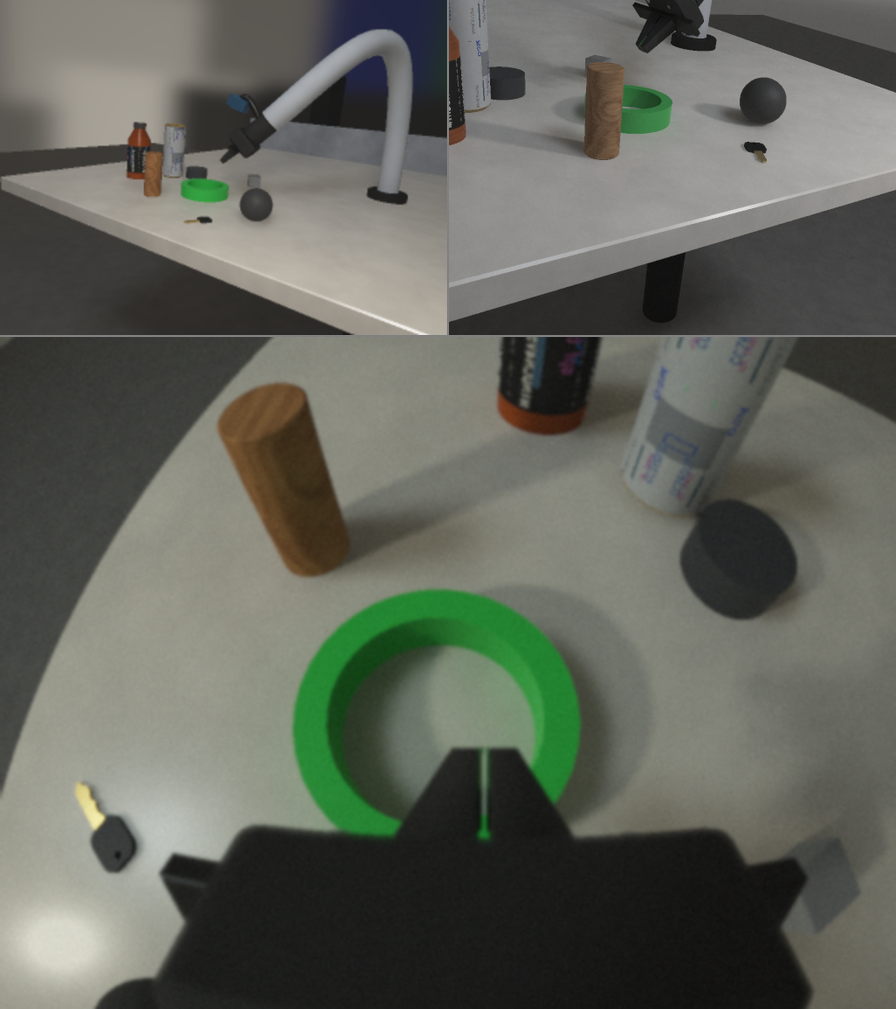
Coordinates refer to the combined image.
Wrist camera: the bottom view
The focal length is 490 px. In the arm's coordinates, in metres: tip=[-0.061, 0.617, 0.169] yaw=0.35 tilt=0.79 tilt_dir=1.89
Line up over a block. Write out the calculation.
Block: at (822, 884)
Going straight down, the gripper lands at: (477, 805)
Gap right in the image ~ 0.129 m
Gap up in the image ~ -0.042 m
Image right, in the arm's axes = (cos(yaw), sin(yaw)) = (cos(0.35), sin(0.35)) = (0.939, 0.343)
Image up, in the arm's axes = (-sin(yaw), cos(yaw)) = (-0.343, 0.939)
Move = gap right * image right + gap up * image up = 0.129 * (0.939, 0.343) + (-0.042) * (-0.343, 0.939) = (0.136, 0.005) m
Target = tip + move = (-0.061, 0.617) + (0.136, 0.005) = (0.075, 0.622) m
Length of the move = sqrt(0.136**2 + 0.005**2) = 0.136 m
Lined up to begin with (within 0.02 m)? 0.136 >= 0.02, so no
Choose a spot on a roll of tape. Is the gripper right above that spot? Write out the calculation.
Roll of tape: at (404, 633)
Going straight down, the gripper lands at: (477, 805)
Gap right in the image ~ -0.029 m
Gap up in the image ~ 0.063 m
Image right, in the arm's axes = (cos(yaw), sin(yaw)) = (cos(0.35), sin(0.35)) = (0.939, 0.343)
Image up, in the arm's axes = (-sin(yaw), cos(yaw)) = (-0.343, 0.939)
Move = gap right * image right + gap up * image up = -0.029 * (0.939, 0.343) + 0.063 * (-0.343, 0.939) = (-0.049, 0.049) m
Target = tip + move = (-0.061, 0.617) + (-0.049, 0.049) = (-0.110, 0.666) m
Length of the move = sqrt((-0.049)**2 + 0.049**2) = 0.069 m
Lined up (within 0.02 m)? 0.069 >= 0.02, so no
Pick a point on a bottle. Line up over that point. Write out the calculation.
Bottle: at (548, 363)
Going straight down, the gripper lands at: (477, 805)
Gap right in the image ~ 0.032 m
Gap up in the image ~ 0.201 m
Image right, in the arm's axes = (cos(yaw), sin(yaw)) = (cos(0.35), sin(0.35)) = (0.939, 0.343)
Image up, in the arm's axes = (-sin(yaw), cos(yaw)) = (-0.343, 0.939)
Move = gap right * image right + gap up * image up = 0.032 * (0.939, 0.343) + 0.201 * (-0.343, 0.939) = (-0.039, 0.200) m
Target = tip + move = (-0.061, 0.617) + (-0.039, 0.200) = (-0.100, 0.817) m
Length of the move = sqrt((-0.039)**2 + 0.200**2) = 0.204 m
Lined up to begin with (within 0.02 m)? 0.204 >= 0.02, so no
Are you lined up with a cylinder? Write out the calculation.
Cylinder: at (285, 475)
Going straight down, the gripper lands at: (477, 805)
Gap right in the image ~ -0.071 m
Gap up in the image ~ 0.102 m
Image right, in the arm's axes = (cos(yaw), sin(yaw)) = (cos(0.35), sin(0.35)) = (0.939, 0.343)
Image up, in the arm's axes = (-sin(yaw), cos(yaw)) = (-0.343, 0.939)
Move = gap right * image right + gap up * image up = -0.071 * (0.939, 0.343) + 0.102 * (-0.343, 0.939) = (-0.102, 0.071) m
Target = tip + move = (-0.061, 0.617) + (-0.102, 0.071) = (-0.163, 0.688) m
Length of the move = sqrt((-0.102)**2 + 0.071**2) = 0.124 m
Lined up (within 0.02 m)? 0.124 >= 0.02, so no
